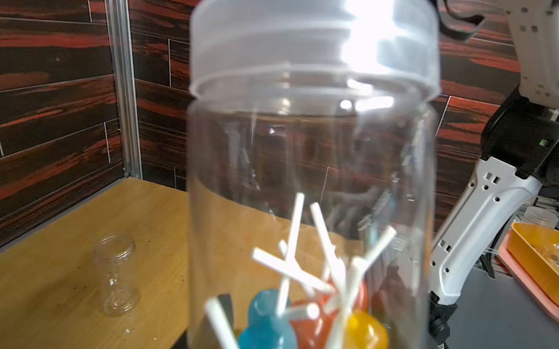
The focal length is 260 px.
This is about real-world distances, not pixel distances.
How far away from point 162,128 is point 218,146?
771 mm

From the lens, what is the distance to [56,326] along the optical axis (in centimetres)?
43.3

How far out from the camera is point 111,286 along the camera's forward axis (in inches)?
17.40

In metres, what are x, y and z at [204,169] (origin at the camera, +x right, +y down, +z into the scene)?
(-0.018, -0.001, 0.067)

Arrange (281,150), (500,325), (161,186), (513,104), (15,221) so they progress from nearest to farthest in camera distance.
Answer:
1. (281,150)
2. (513,104)
3. (500,325)
4. (15,221)
5. (161,186)

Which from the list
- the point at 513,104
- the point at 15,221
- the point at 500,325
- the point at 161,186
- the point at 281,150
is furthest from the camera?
the point at 161,186

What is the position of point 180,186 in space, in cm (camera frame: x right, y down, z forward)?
(-29.4, 3.0, 81.9)

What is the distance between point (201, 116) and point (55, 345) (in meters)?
0.512

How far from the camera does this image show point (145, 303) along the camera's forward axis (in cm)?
47.9

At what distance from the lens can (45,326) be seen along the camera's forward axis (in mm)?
432

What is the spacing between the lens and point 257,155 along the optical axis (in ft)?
0.201

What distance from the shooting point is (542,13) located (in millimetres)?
205

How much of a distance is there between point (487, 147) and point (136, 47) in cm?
78.8

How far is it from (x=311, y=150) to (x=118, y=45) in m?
0.802

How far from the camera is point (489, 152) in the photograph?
0.335m

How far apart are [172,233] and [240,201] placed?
2.028 ft

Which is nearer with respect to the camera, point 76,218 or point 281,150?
point 281,150

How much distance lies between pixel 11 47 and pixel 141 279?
17.82 inches

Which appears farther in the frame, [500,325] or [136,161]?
[136,161]

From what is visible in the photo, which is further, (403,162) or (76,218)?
(76,218)

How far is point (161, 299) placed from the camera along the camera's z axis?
48.9 cm

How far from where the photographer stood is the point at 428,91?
67mm

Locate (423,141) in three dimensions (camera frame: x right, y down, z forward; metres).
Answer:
(0.039, -0.008, 0.069)
